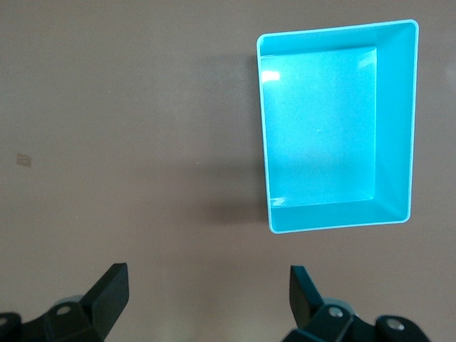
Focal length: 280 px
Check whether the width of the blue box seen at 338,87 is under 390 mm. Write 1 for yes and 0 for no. 1
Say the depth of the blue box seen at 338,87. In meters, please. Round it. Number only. 0.52
